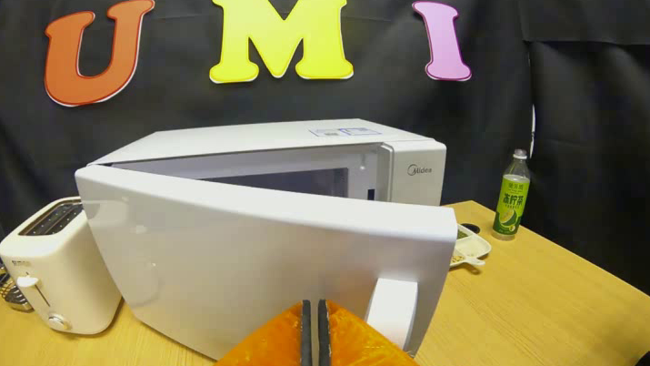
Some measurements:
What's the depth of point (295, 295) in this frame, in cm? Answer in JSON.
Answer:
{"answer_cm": 15.6}
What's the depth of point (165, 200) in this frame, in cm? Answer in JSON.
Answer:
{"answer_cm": 16.0}
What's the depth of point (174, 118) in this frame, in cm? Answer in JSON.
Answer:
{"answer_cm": 57.2}
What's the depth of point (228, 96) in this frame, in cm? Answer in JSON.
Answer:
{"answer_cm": 60.6}
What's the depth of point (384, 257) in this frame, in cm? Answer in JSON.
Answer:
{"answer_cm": 13.2}
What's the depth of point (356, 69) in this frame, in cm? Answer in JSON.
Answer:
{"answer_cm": 68.3}
